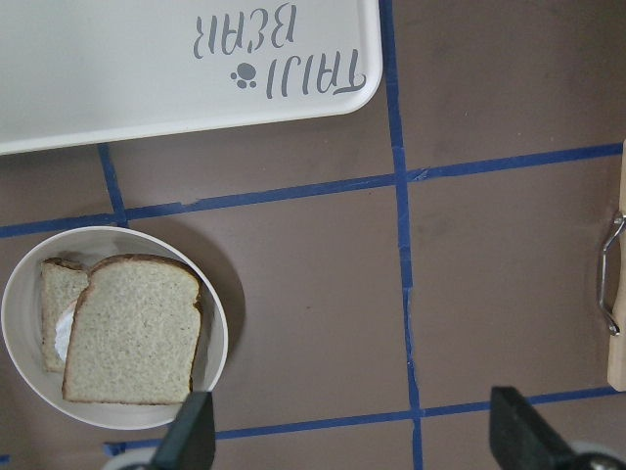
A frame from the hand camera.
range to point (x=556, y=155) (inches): 15
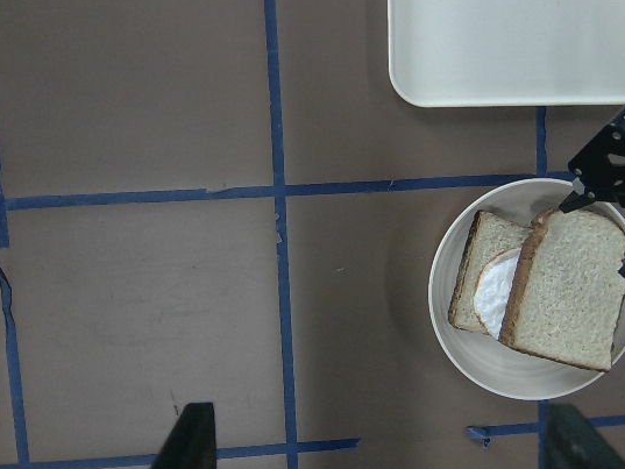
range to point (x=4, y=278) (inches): 19
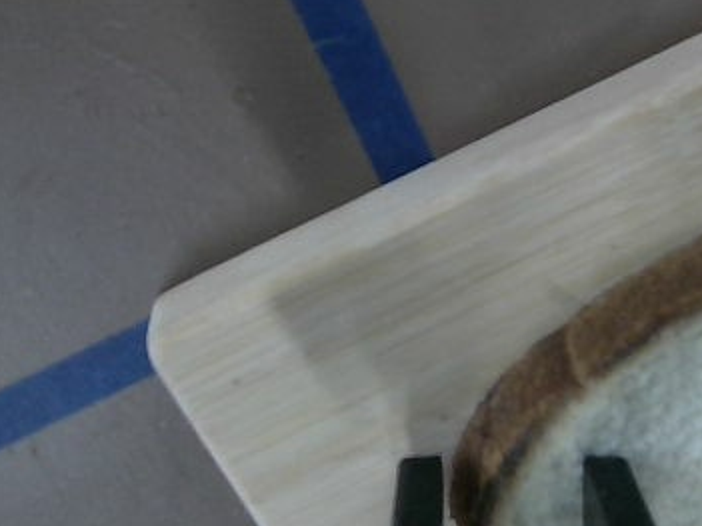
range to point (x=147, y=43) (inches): 6
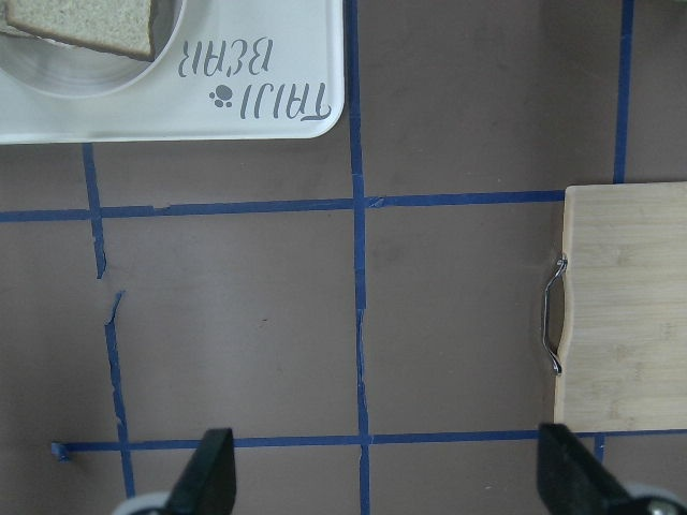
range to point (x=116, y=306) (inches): 19
